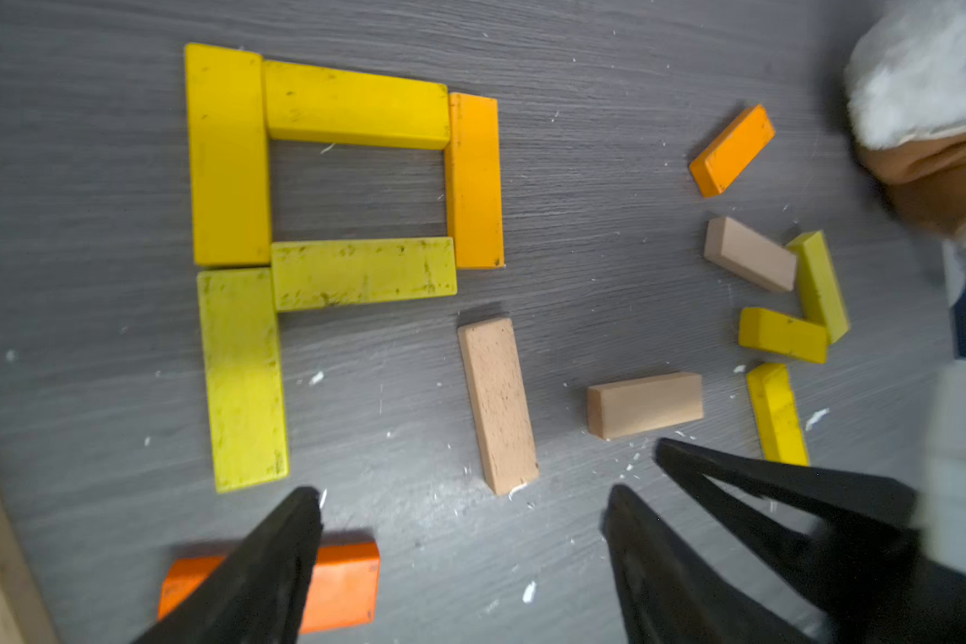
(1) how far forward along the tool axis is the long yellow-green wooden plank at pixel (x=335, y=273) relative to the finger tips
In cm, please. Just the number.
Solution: 10.1
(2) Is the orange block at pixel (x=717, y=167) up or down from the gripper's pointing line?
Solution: up
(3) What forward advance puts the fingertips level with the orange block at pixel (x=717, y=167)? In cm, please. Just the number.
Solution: 22.9
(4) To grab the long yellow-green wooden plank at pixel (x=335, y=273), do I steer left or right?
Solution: left
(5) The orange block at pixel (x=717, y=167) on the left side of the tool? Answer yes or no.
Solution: No
